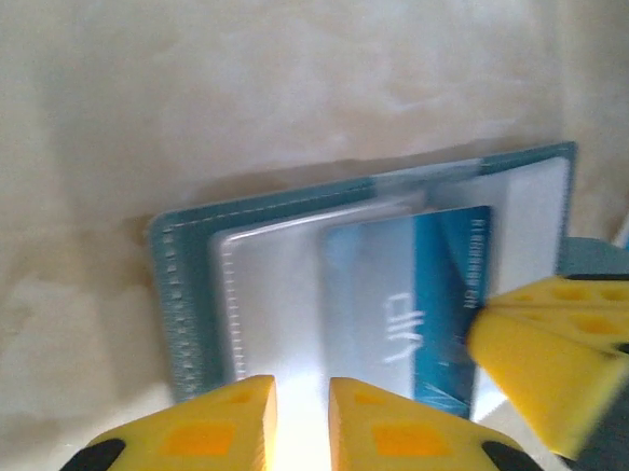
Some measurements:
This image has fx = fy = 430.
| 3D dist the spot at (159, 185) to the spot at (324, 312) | 5.2 centimeters |
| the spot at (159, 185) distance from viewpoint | 8.8 centimeters |
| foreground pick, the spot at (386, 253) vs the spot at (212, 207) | The spot at (212, 207) |
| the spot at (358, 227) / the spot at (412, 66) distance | 4.8 centimeters |
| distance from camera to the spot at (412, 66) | 11.8 centimeters |
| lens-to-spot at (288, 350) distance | 10.8 centimeters |
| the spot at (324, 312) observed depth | 11.1 centimeters |
